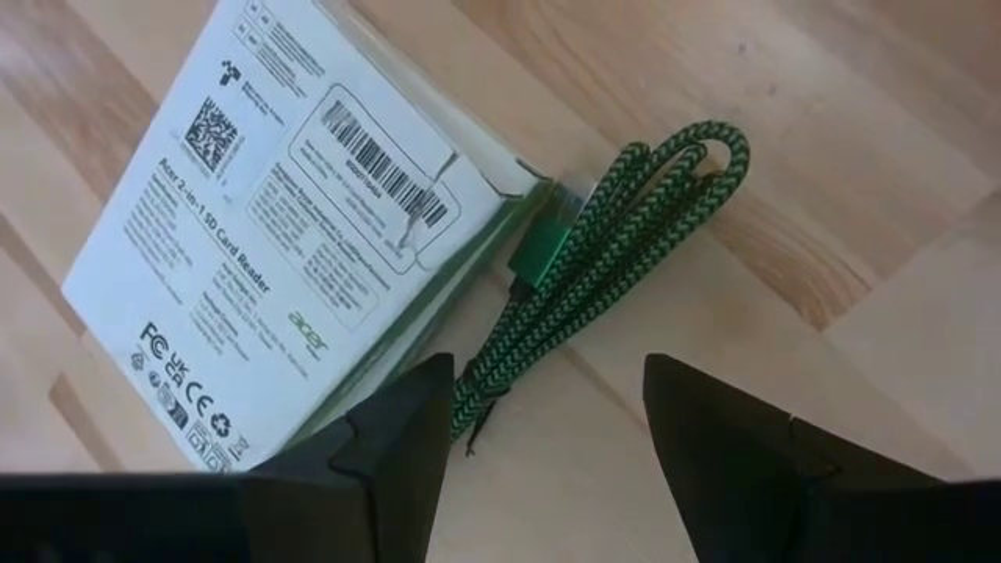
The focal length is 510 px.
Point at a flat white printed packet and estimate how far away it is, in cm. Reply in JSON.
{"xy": [297, 204], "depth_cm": 11.6}
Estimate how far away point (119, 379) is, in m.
0.195
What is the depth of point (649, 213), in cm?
10.6
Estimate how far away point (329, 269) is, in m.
0.115
